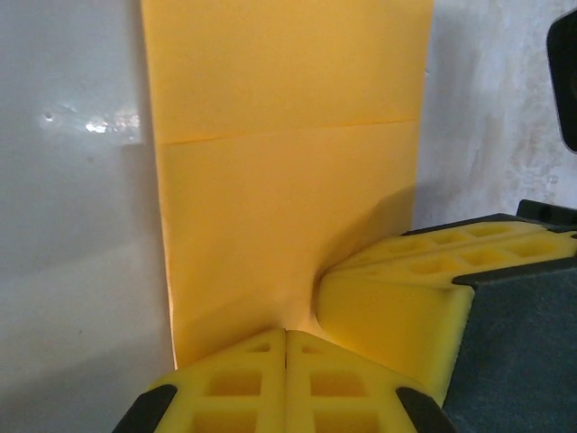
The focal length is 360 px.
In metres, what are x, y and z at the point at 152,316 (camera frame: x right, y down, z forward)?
(-0.025, 0.019, 0.069)

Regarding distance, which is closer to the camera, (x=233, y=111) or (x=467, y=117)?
(x=233, y=111)

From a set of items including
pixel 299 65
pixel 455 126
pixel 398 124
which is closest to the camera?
pixel 299 65

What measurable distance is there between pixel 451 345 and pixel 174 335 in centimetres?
5.7

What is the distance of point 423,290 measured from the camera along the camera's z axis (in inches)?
2.99

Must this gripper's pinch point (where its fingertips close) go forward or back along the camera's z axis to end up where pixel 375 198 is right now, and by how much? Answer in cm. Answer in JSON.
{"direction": "forward", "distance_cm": 2.0}

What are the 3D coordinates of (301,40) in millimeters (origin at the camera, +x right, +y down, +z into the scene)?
(4, -41, 81)

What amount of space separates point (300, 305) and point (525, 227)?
6.8 cm

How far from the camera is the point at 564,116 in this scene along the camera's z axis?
111 mm

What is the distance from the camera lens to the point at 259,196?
81 millimetres

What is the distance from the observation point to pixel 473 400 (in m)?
0.075

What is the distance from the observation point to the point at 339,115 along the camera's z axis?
3.72 inches

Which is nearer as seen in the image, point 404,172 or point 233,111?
point 233,111

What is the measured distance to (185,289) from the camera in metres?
0.072

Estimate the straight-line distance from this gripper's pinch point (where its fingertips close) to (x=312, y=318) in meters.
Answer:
0.013

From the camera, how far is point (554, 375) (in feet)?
0.239

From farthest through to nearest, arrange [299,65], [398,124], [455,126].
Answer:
[455,126] → [398,124] → [299,65]

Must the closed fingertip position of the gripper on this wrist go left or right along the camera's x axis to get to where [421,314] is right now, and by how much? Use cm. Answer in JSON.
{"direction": "right", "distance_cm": 2.9}

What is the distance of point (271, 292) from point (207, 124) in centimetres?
4.3

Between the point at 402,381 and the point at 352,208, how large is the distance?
0.052m

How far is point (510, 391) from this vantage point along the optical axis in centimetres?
7.4

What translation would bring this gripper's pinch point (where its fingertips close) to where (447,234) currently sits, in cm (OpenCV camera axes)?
(5.0, -3.0, 1.5)

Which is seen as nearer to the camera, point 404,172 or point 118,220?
point 118,220

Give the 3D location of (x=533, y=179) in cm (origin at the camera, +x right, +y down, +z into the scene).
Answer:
(18.3, -2.9, 25.6)

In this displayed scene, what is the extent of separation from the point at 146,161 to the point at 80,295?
25 millimetres

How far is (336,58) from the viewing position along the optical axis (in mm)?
90
